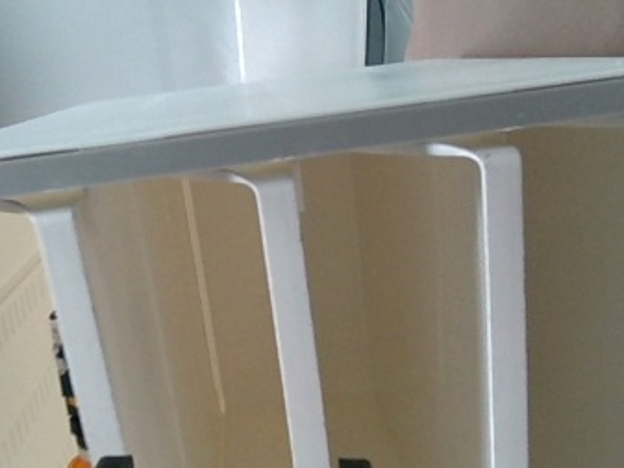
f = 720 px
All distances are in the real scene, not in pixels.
distance point (99, 439) and point (319, 152)
=> 116 mm
I want to know how far point (100, 448) is from the camera.
=> 227 mm
Quick sanity check: point (58, 298) more than 90 mm out from the camera? True or false?
=> True
Point (521, 93) — depth?
=> 209 mm
From the camera's point of view, is point (187, 148) more than 500 mm away? True or false?
=> False
If I drew a straight line from point (65, 276) to point (58, 298), how long would it be?
=> 8 mm
